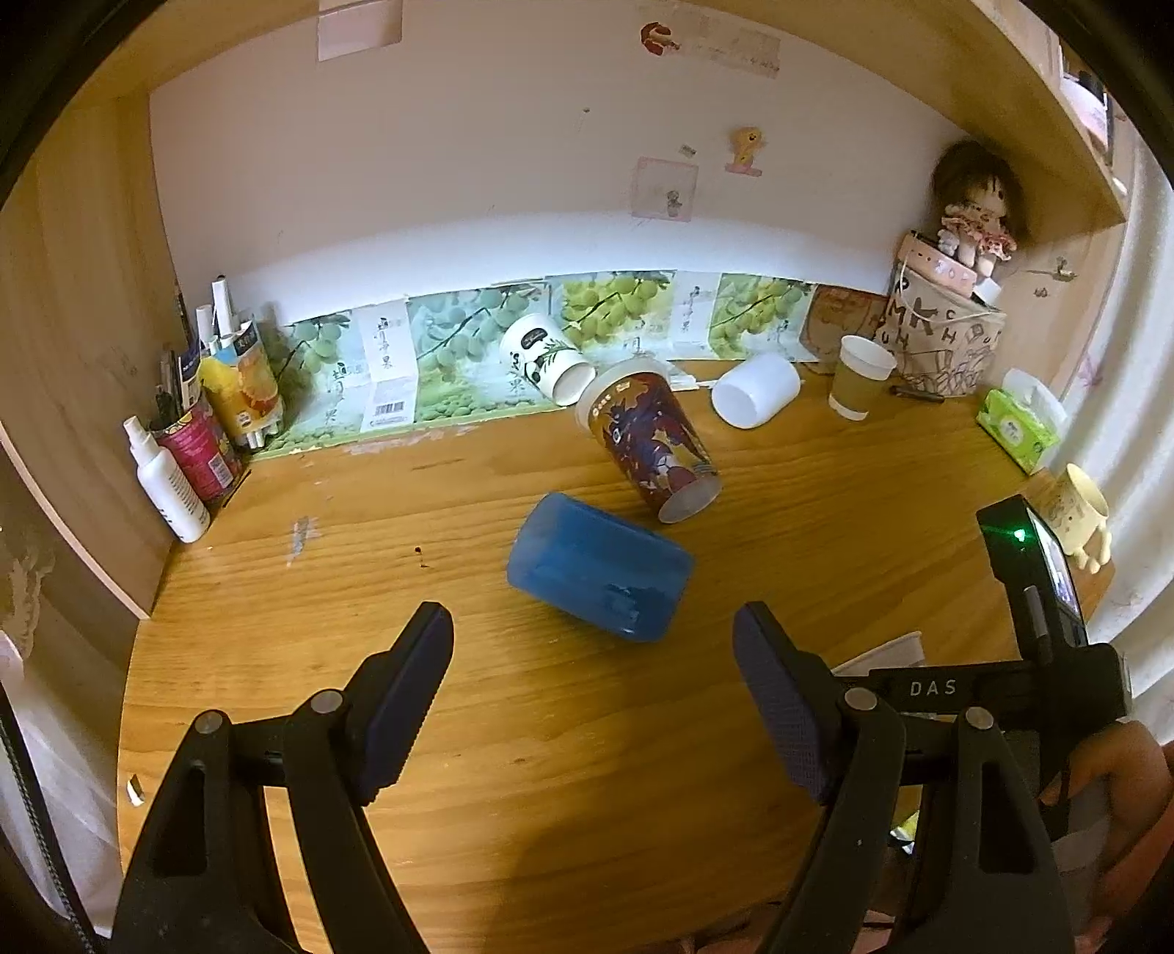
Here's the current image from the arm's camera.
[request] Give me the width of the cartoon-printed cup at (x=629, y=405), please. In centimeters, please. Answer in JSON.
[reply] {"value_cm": 6.4}
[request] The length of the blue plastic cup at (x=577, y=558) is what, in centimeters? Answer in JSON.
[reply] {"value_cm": 10.0}
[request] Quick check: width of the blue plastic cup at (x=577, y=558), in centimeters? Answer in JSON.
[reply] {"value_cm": 6.4}
